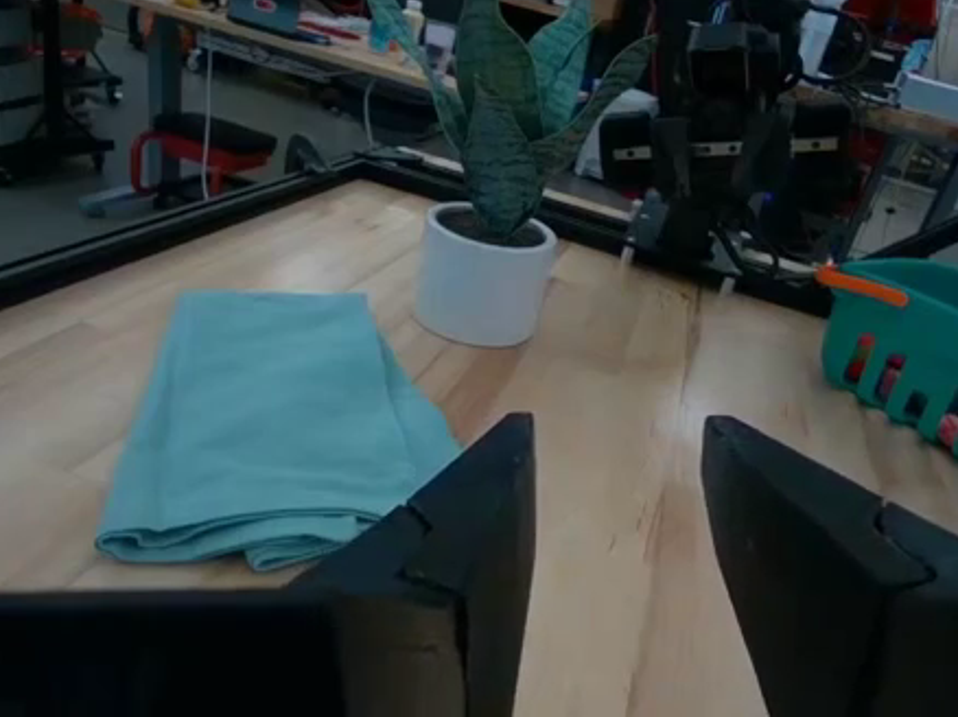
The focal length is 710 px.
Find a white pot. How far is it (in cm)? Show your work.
Pixel: (480, 278)
Edge pixels: (423, 263), (544, 291)
Span in the image = sqrt((544 - 423)**2 + (291 - 263)**2) = 124 px
Physical span ~ 8.6 cm
Depth = focal length * physical span / span in the image = 710 * 8.6 / 124 = 49.2 cm
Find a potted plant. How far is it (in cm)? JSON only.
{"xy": [515, 125], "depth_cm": 42.5}
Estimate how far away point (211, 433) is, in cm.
33.1
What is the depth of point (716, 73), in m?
0.53
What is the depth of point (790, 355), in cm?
62.1
